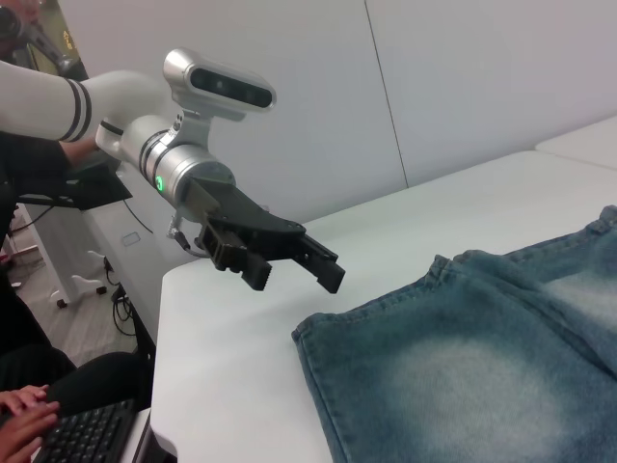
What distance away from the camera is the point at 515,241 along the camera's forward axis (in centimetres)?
62.3

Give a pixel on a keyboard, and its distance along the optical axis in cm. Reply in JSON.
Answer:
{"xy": [87, 433], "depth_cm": 84.3}

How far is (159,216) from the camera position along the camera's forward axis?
0.86 metres

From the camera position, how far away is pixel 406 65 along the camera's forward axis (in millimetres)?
880

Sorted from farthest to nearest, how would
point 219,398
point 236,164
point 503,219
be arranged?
point 236,164
point 503,219
point 219,398

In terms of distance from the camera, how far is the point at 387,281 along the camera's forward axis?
24.44 inches

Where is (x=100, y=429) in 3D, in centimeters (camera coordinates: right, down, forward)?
(-30.6, 28.1, 84.2)

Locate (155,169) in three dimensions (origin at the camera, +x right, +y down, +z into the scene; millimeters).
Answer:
(-149, -59, 548)

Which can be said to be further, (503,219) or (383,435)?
(503,219)

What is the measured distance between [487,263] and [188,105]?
31.0cm

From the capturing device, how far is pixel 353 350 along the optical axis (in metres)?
0.50

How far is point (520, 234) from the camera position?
63.6cm

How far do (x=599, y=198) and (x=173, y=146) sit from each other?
1.544 feet

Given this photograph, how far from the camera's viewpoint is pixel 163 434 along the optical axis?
472mm

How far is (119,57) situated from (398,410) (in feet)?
2.03

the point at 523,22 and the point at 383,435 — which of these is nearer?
the point at 383,435

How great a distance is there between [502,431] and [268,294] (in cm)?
35.7

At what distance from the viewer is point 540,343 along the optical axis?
1.395 ft

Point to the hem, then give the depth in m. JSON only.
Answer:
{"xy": [386, 303], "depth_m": 0.557}
